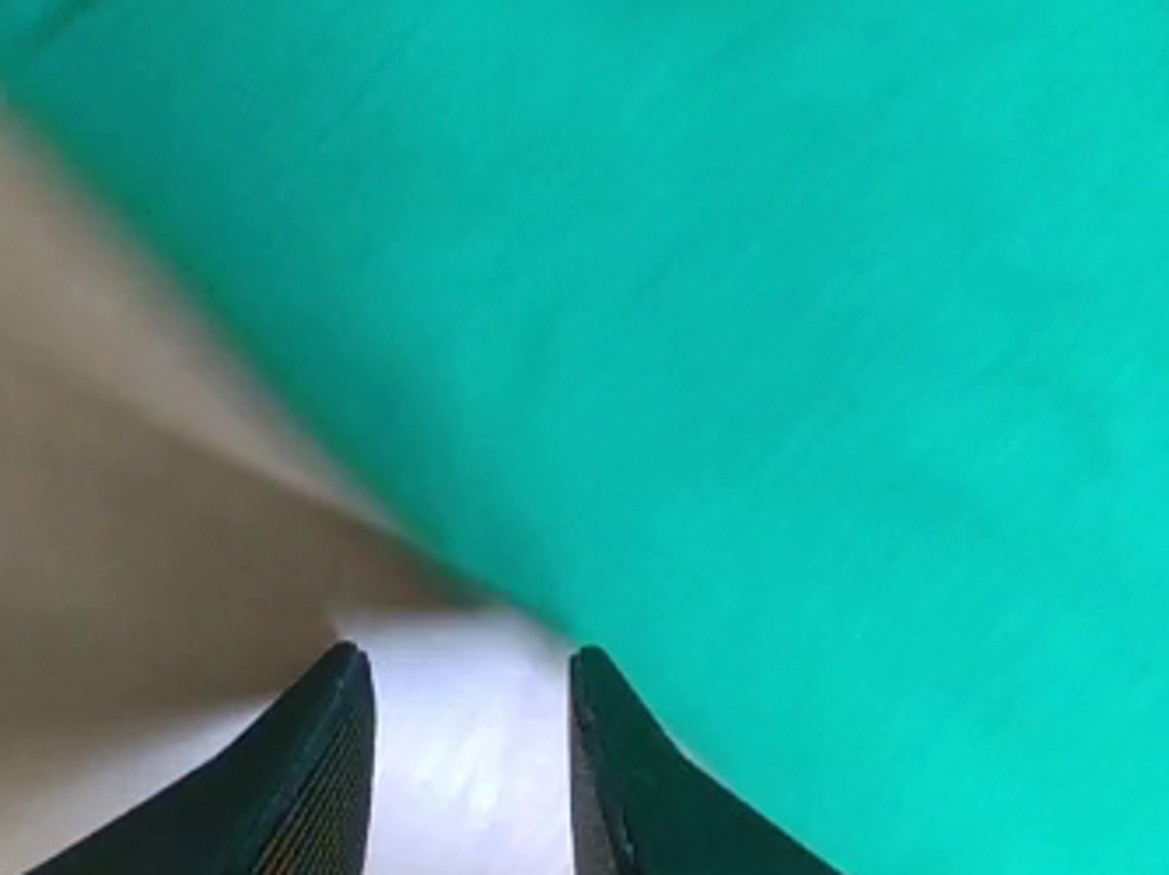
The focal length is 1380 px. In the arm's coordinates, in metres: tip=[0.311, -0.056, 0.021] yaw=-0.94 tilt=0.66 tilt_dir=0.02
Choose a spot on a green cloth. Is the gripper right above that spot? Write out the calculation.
Green cloth: pixel (967, 180)
Where the gripper would land: (429, 646)
Gap right in the image: about 0.069 m
Gap up in the image: about 0.049 m
Image right, in the arm's axes = (cos(yaw), sin(yaw)) = (cos(-0.94), sin(-0.94)) = (0.590, -0.808)
Image up, in the arm's axes = (-sin(yaw), cos(yaw)) = (0.808, 0.590)
Move = gap right * image right + gap up * image up = 0.069 * (0.590, -0.808) + 0.049 * (0.808, 0.590) = (0.080, -0.027) m
New position = tip + move = (0.311, -0.056) + (0.080, -0.027) = (0.391, -0.083) m
Distance to move = sqrt(0.080^2 + (-0.027)^2) = 0.084 m
Lined up (within 0.02 m)? 0.084 >= 0.02, so no
